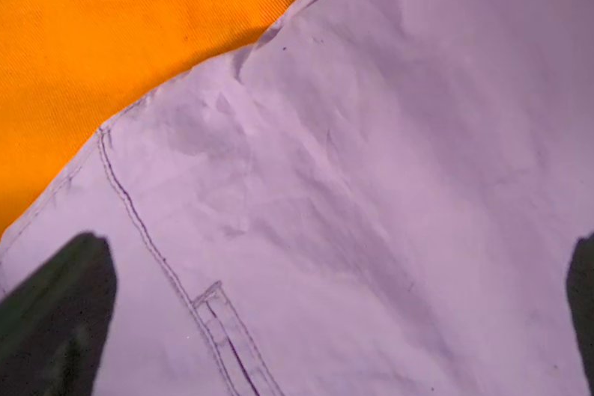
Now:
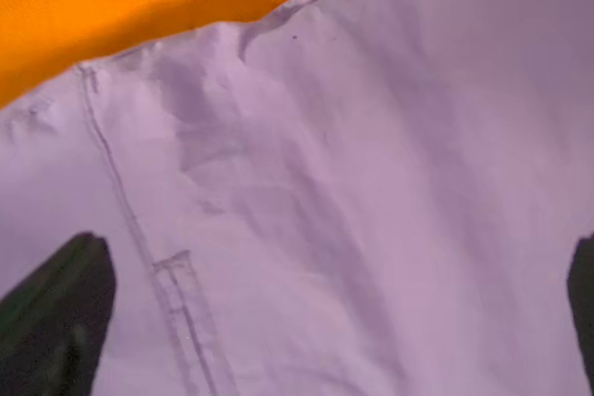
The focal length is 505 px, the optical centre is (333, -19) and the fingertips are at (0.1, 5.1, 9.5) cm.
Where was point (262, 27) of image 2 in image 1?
[254, 46]
